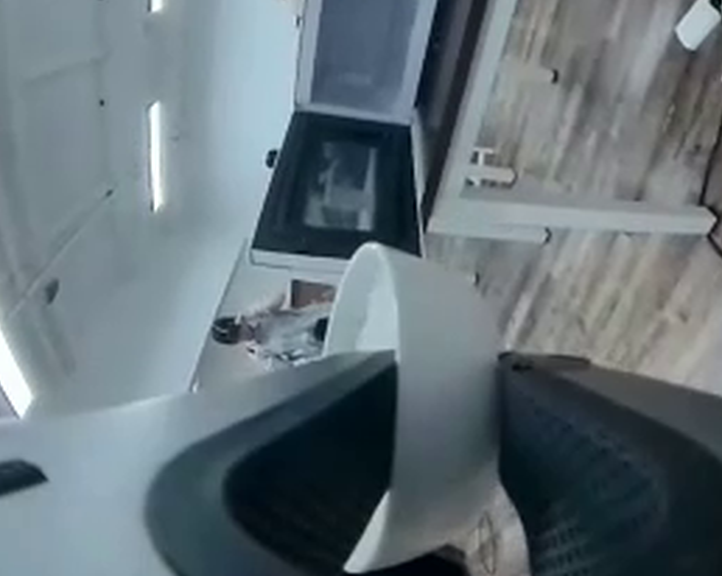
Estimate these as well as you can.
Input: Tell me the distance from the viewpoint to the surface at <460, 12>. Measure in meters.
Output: 0.517m.
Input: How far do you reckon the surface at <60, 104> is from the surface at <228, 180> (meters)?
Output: 2.400m.
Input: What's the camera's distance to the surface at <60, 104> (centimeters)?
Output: 326.0cm.
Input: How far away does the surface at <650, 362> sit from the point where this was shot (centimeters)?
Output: 108.5cm.
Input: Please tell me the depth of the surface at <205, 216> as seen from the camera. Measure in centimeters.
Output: 575.5cm.
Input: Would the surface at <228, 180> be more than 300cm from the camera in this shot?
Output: Yes.
